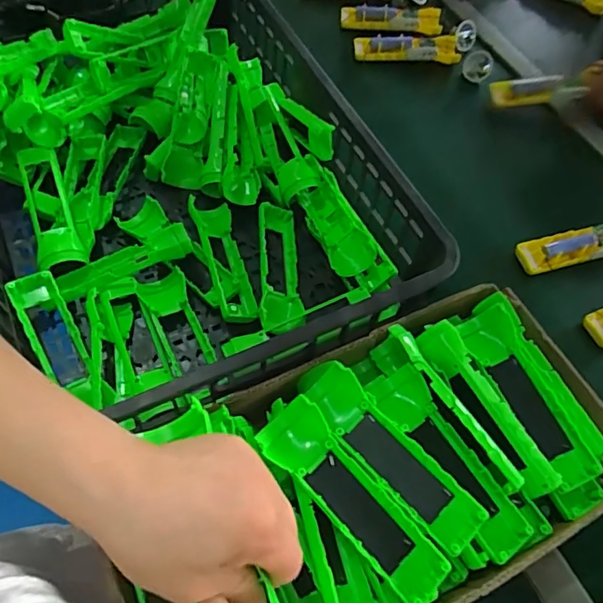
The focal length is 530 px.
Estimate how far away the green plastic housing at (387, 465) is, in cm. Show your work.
Edges: (313, 370), (472, 539)
Actual span ≈ 18.4 cm
Span in the image = √((472 - 313)² + (539 - 370)²) = 232 px
Depth = focal length · actual span / span in the image = 530 · 18.4 / 232 = 42.0 cm
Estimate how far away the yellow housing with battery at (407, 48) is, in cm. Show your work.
Edges: (353, 54), (461, 55)
Actual span ≈ 17.4 cm
Span in the image = √((461 - 353)² + (55 - 54)²) = 108 px
Depth = focal length · actual span / span in the image = 530 · 17.4 / 108 = 85.4 cm
